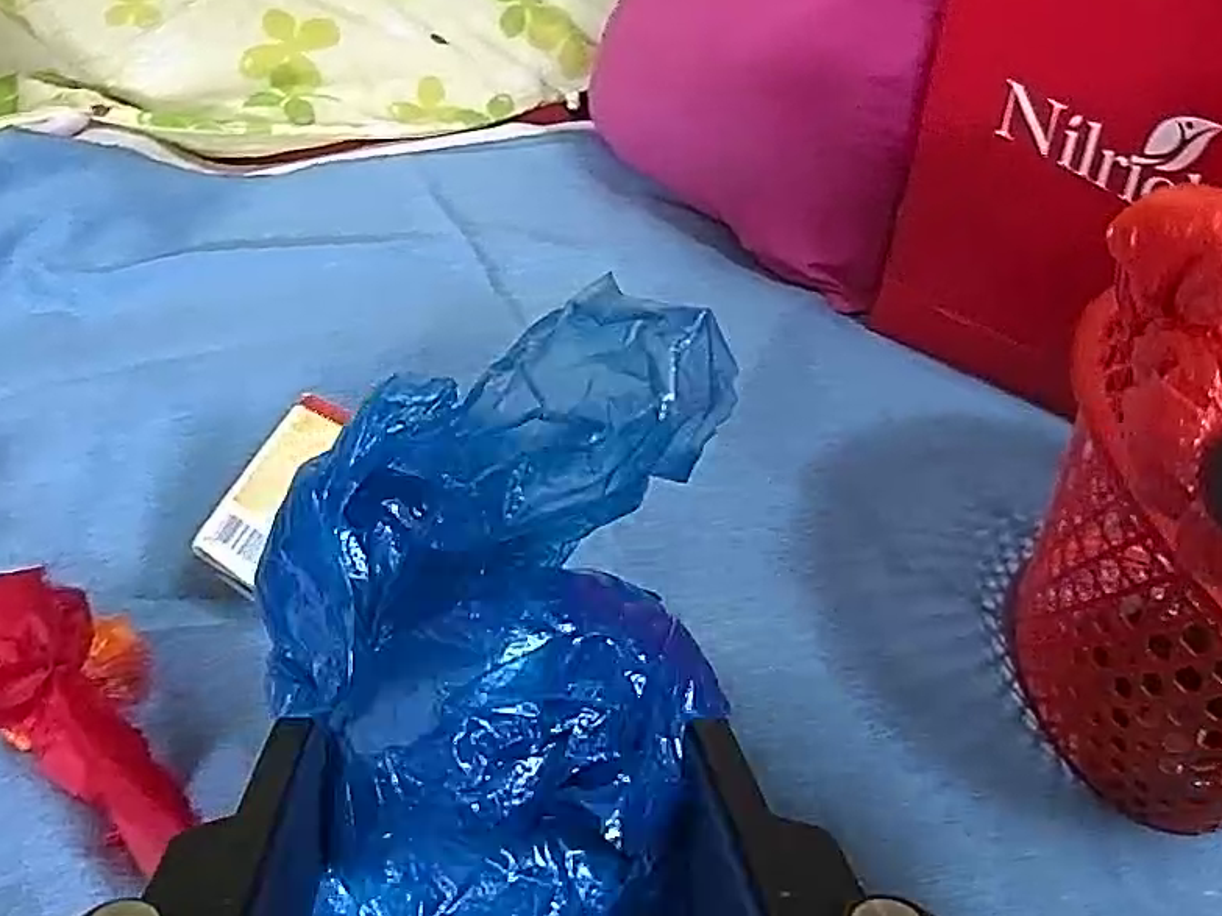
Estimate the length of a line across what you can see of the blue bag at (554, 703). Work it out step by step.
Actual size ≈ 6.2 cm
Edge pixels: (272, 695), (727, 708)
Size in pixels = √((727 − 272)² + (708 − 695)²) = 455 px
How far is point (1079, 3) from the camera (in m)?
0.350
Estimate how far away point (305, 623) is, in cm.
12.7
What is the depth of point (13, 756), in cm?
34.7
